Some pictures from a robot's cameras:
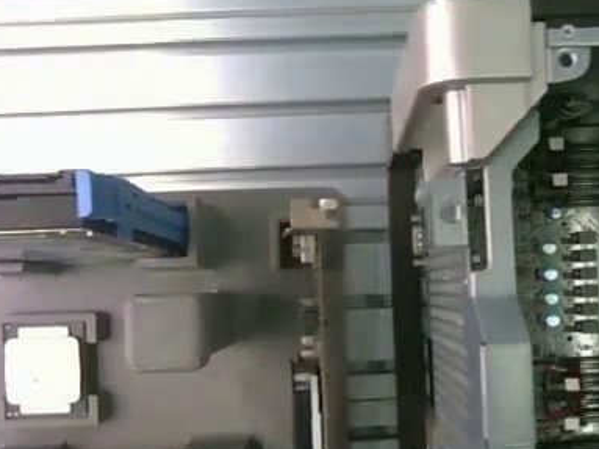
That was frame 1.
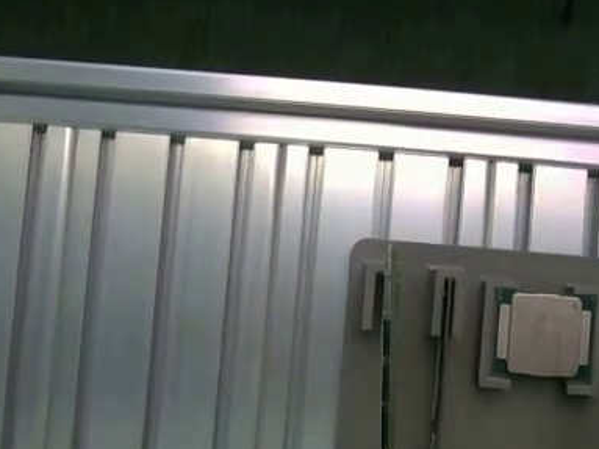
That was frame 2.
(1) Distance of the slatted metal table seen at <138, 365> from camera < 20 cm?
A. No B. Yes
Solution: A.
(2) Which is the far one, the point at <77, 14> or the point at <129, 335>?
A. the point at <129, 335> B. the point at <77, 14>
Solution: B.
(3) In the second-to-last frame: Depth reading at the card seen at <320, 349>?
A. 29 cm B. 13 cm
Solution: A.
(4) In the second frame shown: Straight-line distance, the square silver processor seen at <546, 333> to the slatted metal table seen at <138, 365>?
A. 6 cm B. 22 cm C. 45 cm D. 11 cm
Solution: B.
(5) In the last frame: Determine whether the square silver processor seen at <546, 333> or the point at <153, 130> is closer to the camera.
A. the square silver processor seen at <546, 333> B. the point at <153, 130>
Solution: A.
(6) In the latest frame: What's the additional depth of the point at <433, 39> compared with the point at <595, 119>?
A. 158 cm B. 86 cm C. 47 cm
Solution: B.
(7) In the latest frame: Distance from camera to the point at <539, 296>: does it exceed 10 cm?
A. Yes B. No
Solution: A.
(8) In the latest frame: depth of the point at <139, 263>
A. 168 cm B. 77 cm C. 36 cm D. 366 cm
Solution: C.
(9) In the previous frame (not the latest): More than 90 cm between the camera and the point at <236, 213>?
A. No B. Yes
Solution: A.
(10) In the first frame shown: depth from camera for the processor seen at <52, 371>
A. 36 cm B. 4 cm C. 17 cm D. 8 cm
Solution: A.
